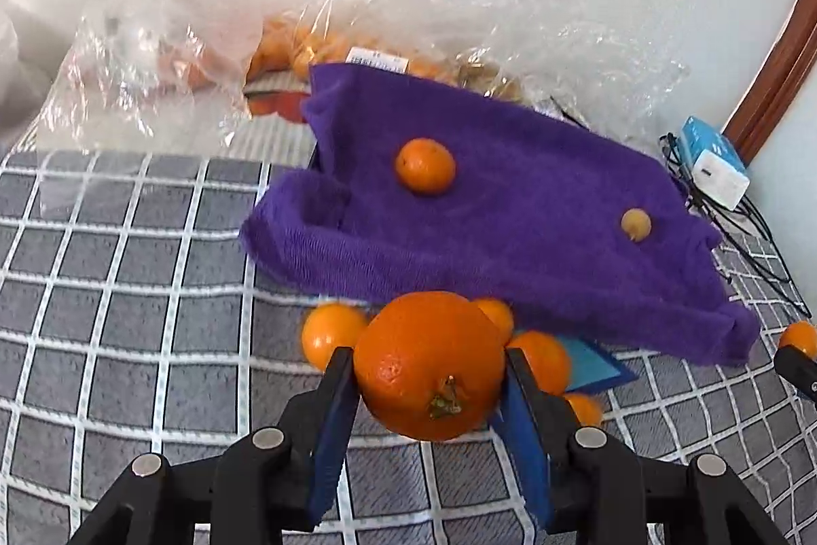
Prompt: Let me know the depth of the round orange at (428, 358). (in inches)
Response: 3.8 inches

Prompt: What gripper opening do I need for the round orange at (428, 358) in inches?
Response: 1.5 inches

Prompt: How far from the camera would you say the grey checked cloth at (104, 327) is in inches?
Response: 6.5 inches

Prompt: Out of the purple terry towel at (527, 230) and the white barcode sticker at (360, 54), which is closer in?
Response: the purple terry towel

